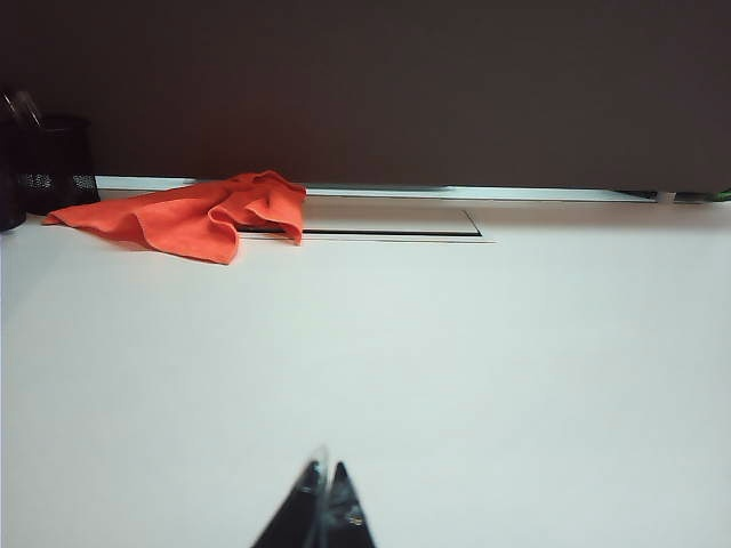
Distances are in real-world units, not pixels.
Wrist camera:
Question: Between point x=532, y=312 and point x=340, y=90, what's the distance?
Answer: 360mm.

Question: In three-dimensional space, how far apart are point x=173, y=178 and point x=344, y=111?
Answer: 239mm.

Question: Estimate how far from the lens point x=344, y=111 is.
Answer: 651mm.

Question: how far away is point x=252, y=275 from the camera in this shot
Answer: 500mm.

Question: what depth is point x=532, y=312 at
Answer: 470mm.

